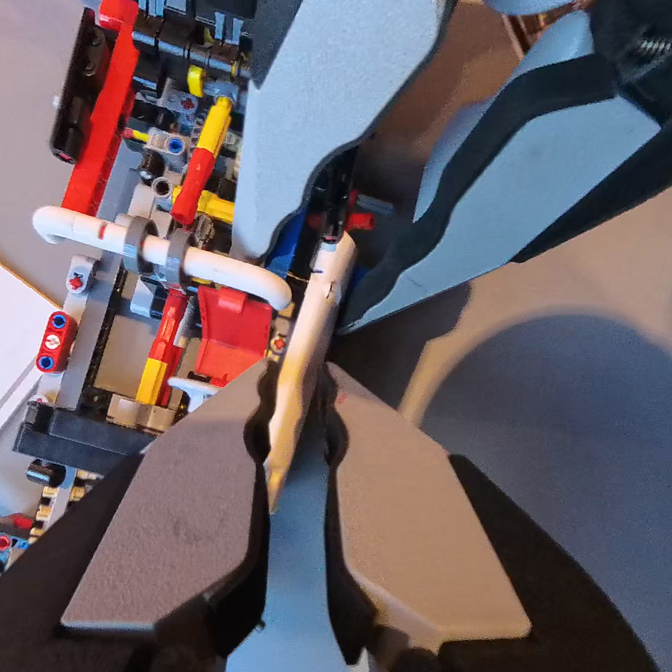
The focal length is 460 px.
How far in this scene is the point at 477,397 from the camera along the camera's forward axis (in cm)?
20.6

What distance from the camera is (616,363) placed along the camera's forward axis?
219 millimetres

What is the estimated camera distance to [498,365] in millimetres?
210

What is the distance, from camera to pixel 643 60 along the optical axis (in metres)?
0.101

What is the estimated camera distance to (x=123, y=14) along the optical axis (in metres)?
0.160

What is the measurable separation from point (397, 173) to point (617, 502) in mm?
175

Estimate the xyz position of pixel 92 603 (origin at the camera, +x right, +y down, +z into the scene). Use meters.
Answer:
(-0.035, 0.039, 0.058)

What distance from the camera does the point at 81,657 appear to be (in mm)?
52

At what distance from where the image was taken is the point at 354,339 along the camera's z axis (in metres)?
0.202

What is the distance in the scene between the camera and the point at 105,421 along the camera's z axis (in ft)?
0.454

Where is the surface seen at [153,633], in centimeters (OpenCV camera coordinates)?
(-2.5, 4.1, 5.5)

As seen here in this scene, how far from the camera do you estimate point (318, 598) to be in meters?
0.179

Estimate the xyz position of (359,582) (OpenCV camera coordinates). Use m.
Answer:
(0.003, 0.037, 0.065)
